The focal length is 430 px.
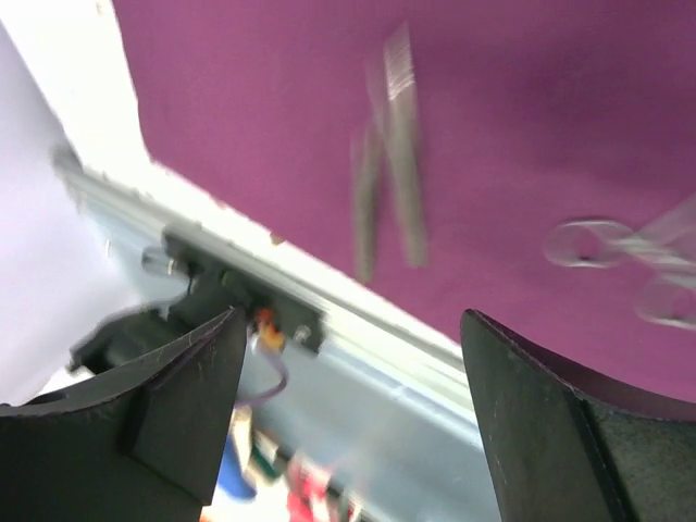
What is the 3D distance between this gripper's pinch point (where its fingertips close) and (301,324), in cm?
25.2

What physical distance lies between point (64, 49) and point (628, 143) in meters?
0.39

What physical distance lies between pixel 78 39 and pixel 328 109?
0.22 metres

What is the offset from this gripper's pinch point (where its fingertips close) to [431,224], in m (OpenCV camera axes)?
(0.043, -0.042, 0.088)

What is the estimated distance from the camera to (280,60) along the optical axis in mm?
221

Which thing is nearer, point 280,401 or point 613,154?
point 613,154

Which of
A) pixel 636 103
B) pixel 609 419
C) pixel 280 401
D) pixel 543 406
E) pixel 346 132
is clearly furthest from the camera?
pixel 280 401

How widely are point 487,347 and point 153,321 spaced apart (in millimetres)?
309

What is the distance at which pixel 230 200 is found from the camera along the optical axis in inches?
13.17

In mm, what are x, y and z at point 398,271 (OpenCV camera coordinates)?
(27, 2, 278)

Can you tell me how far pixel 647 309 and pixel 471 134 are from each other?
11.5cm

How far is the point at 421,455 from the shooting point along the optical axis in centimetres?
44.8

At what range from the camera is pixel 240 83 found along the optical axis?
247mm

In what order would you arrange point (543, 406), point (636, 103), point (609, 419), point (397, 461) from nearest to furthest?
point (609, 419) < point (543, 406) < point (636, 103) < point (397, 461)

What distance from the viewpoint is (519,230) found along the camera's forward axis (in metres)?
0.21

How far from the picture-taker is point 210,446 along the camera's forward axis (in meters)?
0.11

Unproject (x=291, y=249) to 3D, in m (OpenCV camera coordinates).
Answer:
(-0.050, -0.014, 0.331)

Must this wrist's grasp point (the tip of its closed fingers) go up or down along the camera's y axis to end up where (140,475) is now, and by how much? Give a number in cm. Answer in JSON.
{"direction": "down", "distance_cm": 1.9}

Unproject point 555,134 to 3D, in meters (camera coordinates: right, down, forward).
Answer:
(0.079, -0.053, 0.170)

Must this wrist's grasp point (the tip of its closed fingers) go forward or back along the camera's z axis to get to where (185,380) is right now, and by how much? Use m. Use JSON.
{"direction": "back", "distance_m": 0.054}

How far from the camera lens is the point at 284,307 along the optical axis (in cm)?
39.3

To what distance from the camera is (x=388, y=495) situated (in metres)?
0.59

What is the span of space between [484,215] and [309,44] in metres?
0.12

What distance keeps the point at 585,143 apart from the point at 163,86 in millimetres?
263

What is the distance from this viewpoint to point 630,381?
0.752 ft

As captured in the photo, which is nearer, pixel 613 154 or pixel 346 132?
pixel 613 154
